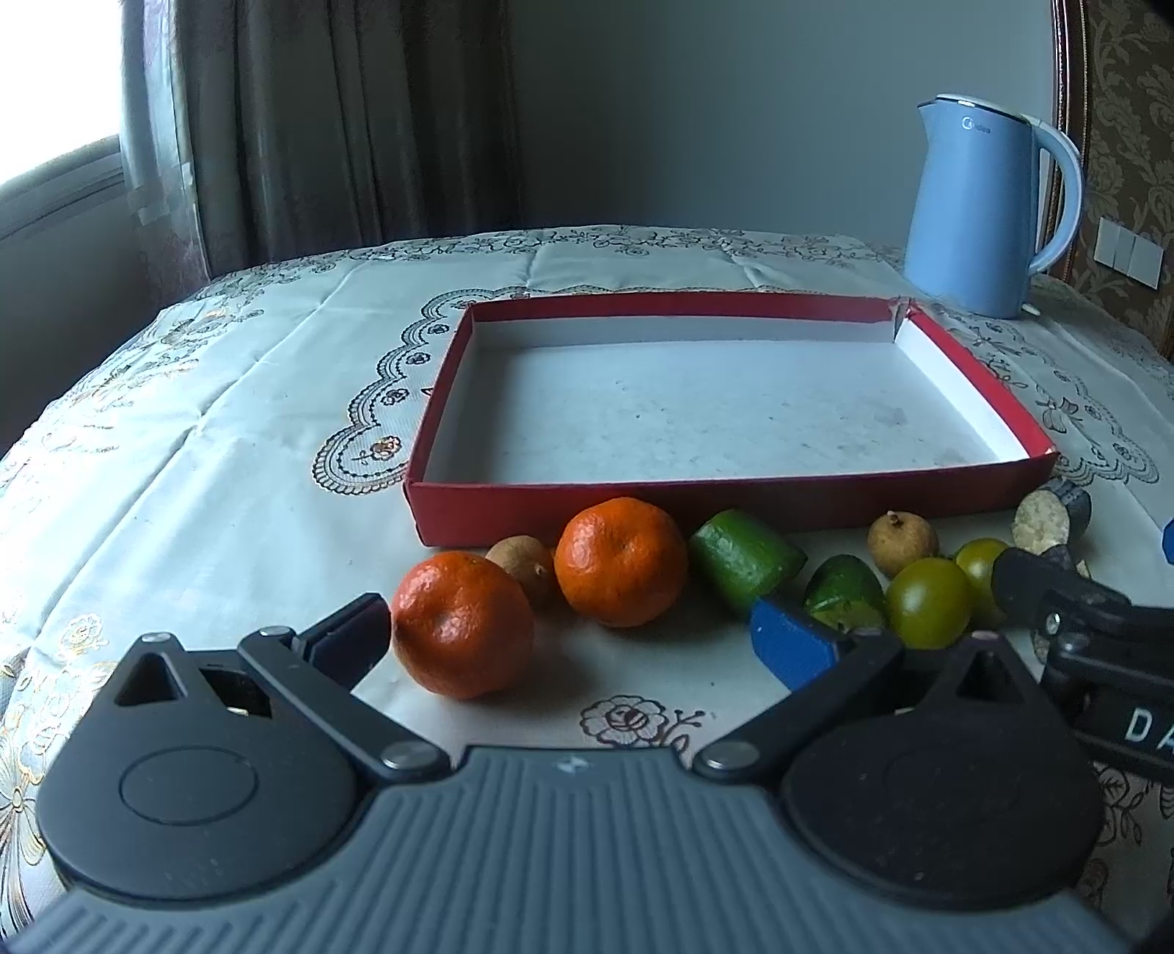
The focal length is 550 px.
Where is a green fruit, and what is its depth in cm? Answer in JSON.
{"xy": [739, 555], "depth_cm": 17.5}
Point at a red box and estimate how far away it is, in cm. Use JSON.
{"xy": [808, 412], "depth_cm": 28.8}
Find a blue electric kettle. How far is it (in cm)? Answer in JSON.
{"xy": [972, 253], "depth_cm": 41.8}
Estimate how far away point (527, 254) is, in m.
0.543
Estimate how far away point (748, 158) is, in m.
1.023
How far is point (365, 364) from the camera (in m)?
0.361
